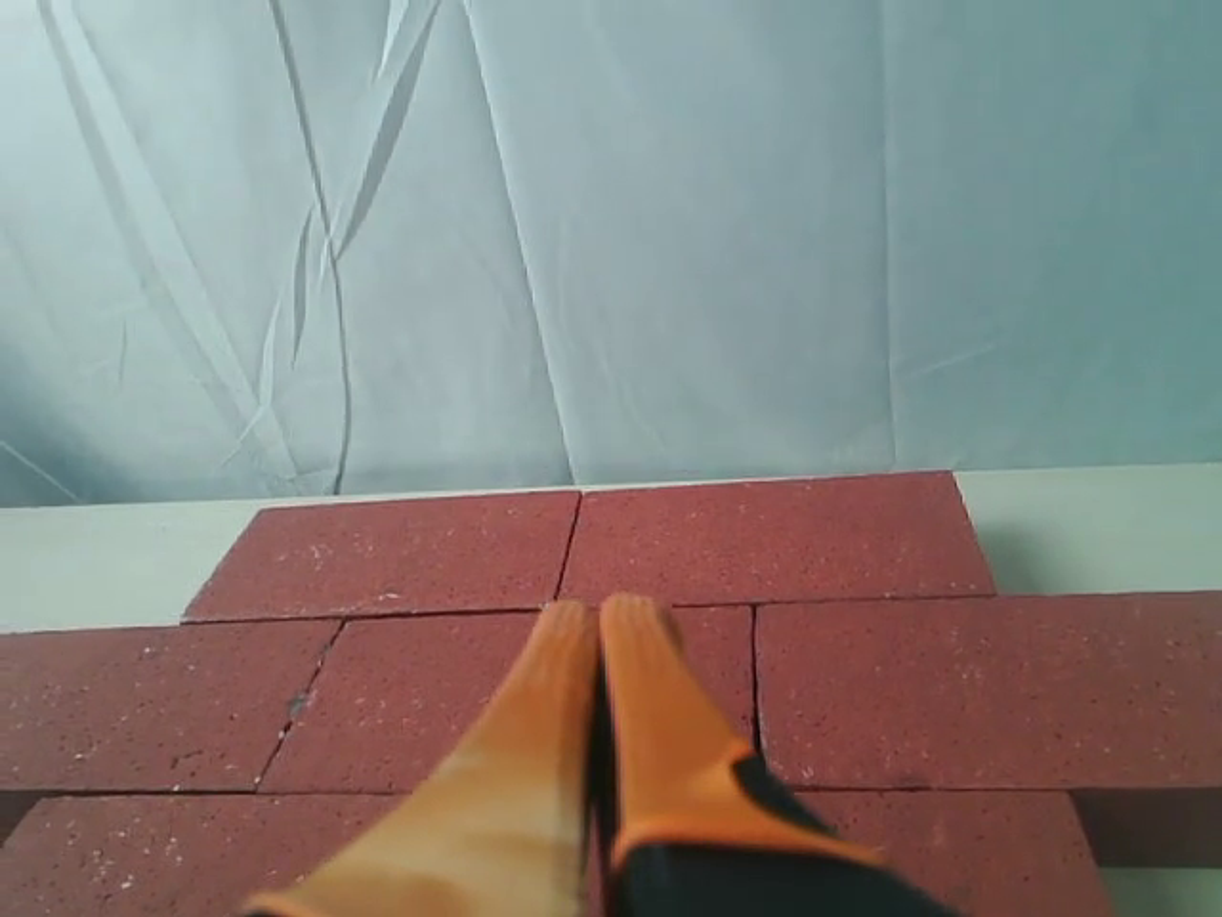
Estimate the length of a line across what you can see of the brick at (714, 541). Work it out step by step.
Actual size ≈ 23.6 cm
Opposite edges: (572, 545), (975, 534)
Size in pixels = √((975 - 572)² + (545 - 534)²) = 403 px
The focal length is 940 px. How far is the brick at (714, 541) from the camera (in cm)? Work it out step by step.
Distance = focal length × actual size / size in pixels = 940 × 23.6 / 403 = 55.0 cm
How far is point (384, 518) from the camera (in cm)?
64.7
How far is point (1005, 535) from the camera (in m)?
0.612
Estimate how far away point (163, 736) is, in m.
0.497
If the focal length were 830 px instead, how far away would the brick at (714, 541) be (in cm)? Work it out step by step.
Distance = focal length × actual size / size in pixels = 830 × 23.6 / 403 = 48.6 cm
